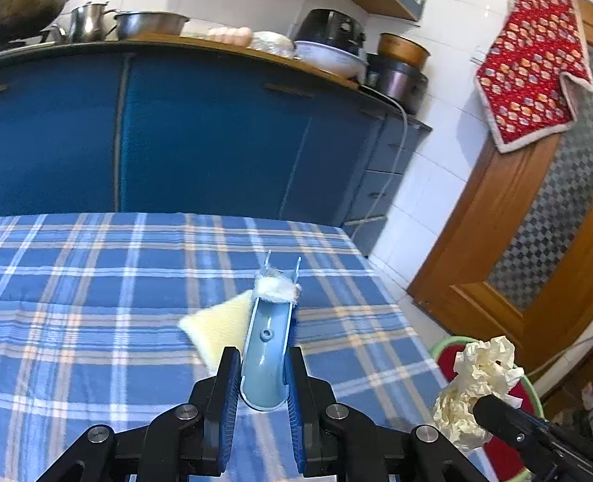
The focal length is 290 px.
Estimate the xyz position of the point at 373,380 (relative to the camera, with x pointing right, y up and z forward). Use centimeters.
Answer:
(7.5, -12.7, 24.3)

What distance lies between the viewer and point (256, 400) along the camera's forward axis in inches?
4.20

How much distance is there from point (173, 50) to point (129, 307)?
1.463 ft

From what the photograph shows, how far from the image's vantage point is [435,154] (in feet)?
4.037

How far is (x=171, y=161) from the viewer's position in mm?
538

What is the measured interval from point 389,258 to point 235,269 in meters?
1.321

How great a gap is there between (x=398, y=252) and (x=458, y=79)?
0.940 metres

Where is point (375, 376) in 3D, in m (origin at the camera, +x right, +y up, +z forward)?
(0.077, -0.124, 0.247)

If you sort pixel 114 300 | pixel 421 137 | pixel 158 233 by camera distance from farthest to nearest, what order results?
pixel 421 137, pixel 158 233, pixel 114 300

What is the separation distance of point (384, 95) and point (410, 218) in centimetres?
63.4

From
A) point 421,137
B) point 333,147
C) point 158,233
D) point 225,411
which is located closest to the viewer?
point 225,411

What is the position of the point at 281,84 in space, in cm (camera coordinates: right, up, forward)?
(-2.6, 36.6, 60.9)

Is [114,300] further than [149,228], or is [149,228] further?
[149,228]

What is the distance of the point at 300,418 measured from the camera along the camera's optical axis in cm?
7.2

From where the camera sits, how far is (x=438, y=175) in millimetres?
1243

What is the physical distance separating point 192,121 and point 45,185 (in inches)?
12.10

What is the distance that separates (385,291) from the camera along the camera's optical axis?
371 millimetres

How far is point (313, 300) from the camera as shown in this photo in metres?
0.315

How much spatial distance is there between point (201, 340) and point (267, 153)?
0.585 meters

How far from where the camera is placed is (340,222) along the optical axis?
3.847ft

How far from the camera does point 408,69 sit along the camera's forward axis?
0.974m

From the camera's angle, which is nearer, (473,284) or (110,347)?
(110,347)

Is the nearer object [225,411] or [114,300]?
[225,411]
